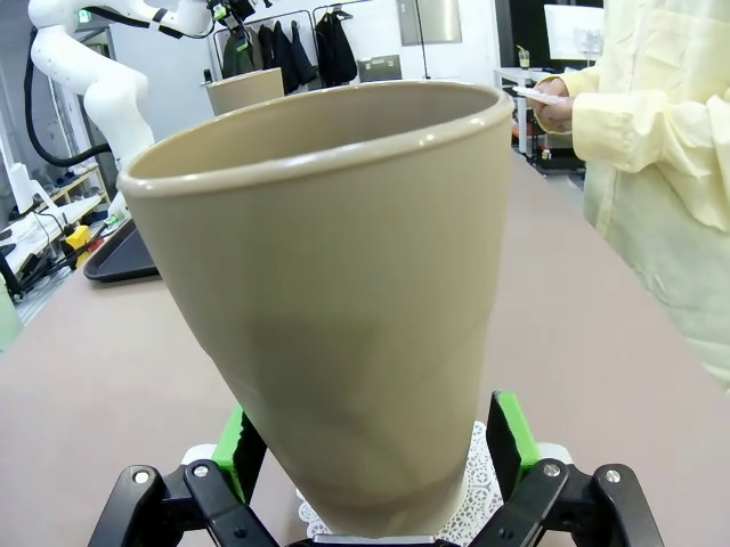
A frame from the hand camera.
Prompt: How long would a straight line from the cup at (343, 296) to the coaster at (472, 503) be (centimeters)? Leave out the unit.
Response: 14.4

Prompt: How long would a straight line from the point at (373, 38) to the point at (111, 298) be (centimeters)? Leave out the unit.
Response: 393.3

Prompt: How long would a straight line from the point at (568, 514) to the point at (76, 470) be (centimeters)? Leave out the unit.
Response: 26.1

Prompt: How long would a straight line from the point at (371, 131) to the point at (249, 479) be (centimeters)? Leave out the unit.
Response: 10.6

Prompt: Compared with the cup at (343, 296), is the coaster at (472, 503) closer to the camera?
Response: no

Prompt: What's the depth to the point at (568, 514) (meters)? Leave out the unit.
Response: 0.084

